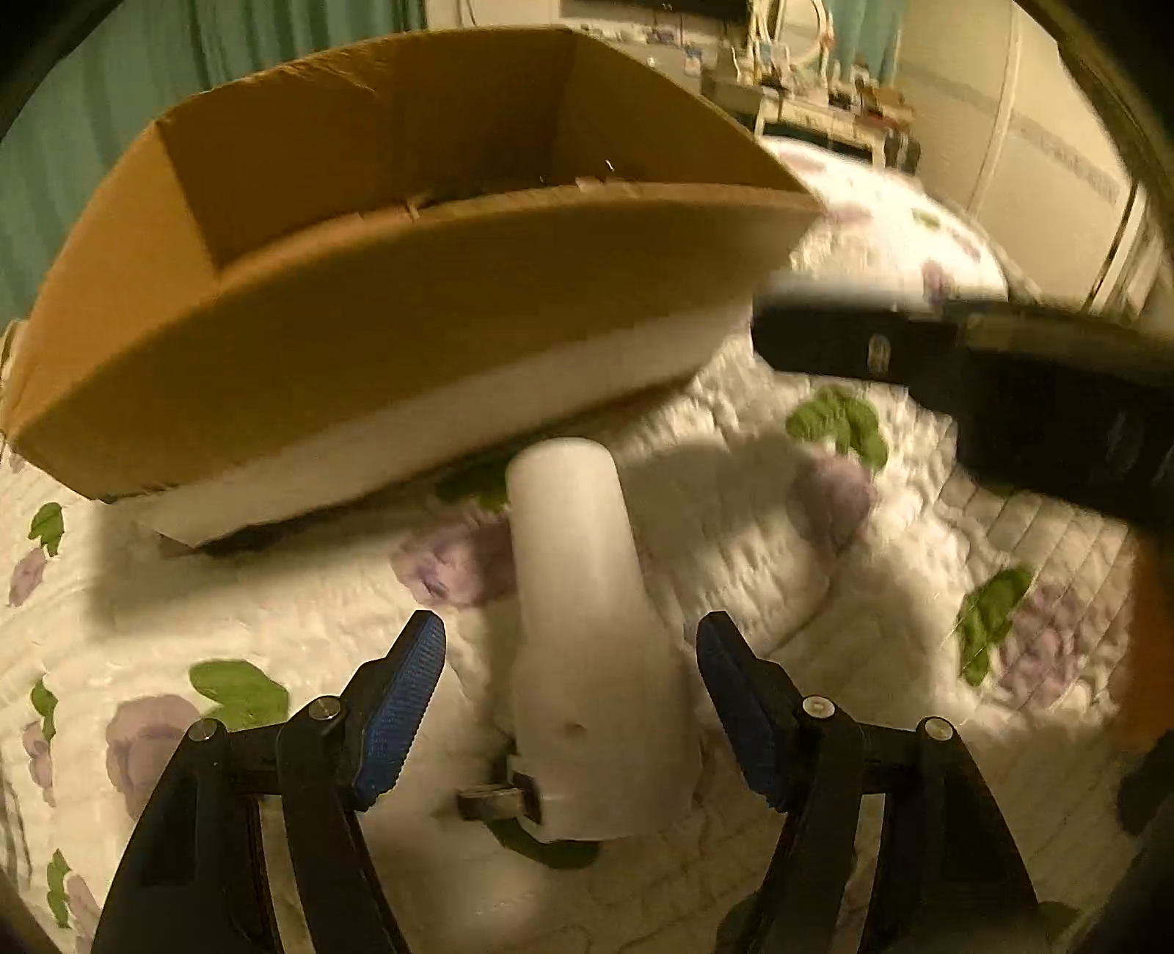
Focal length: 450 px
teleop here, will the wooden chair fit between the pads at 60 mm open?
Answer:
Not in frame.
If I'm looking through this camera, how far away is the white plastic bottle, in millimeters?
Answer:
89 mm.
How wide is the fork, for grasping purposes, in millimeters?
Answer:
Not in the image.
